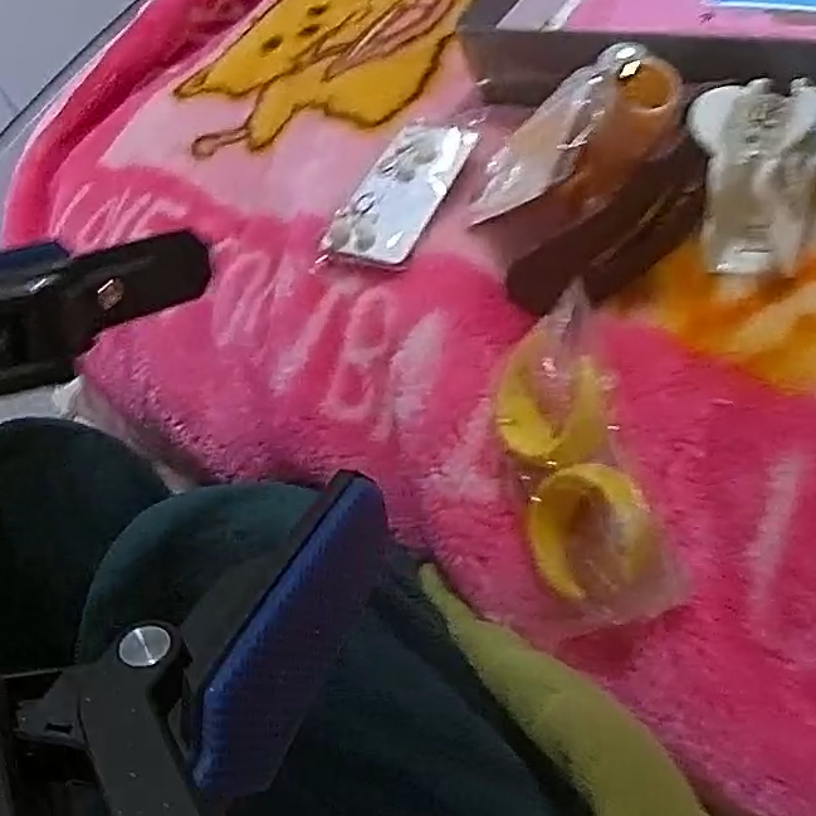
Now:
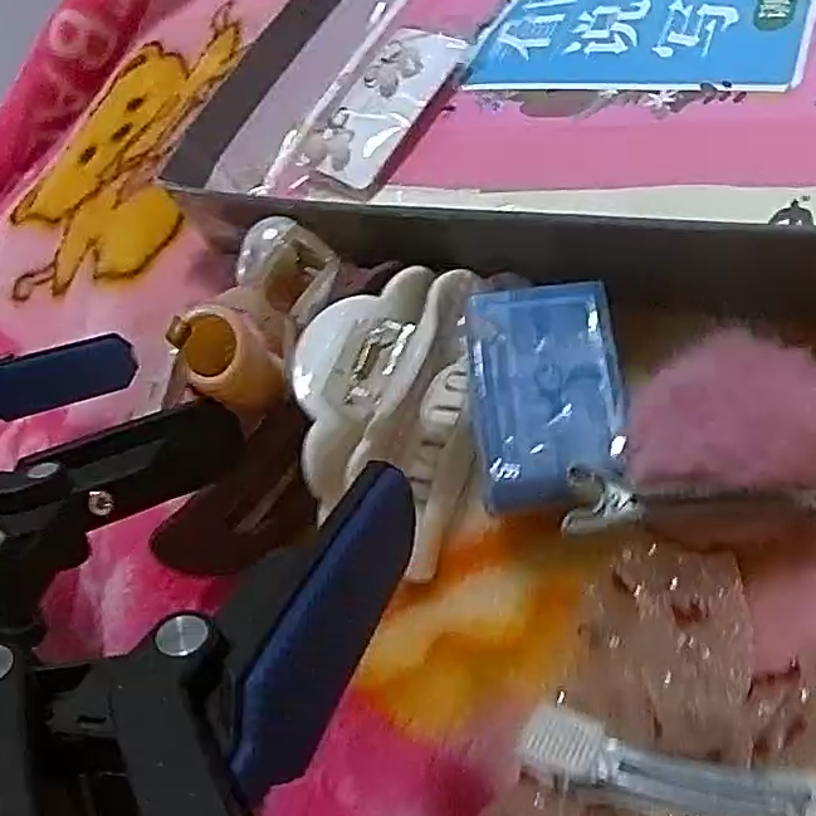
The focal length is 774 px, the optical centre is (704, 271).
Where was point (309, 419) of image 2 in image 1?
[709, 154]
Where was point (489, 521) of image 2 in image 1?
out of view
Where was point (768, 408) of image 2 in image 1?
out of view
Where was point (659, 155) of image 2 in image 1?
out of view
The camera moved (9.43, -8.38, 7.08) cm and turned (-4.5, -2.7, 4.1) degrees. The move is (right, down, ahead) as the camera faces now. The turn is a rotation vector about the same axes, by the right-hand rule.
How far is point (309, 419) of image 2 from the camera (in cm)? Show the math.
In image 1: (709, 154)
Lens distortion: too large to triangulate
Estimated depth: about 15.3 cm
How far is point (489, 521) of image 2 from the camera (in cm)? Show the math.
In image 1: out of view, so can't triangulate
Estimated depth: about 15.9 cm
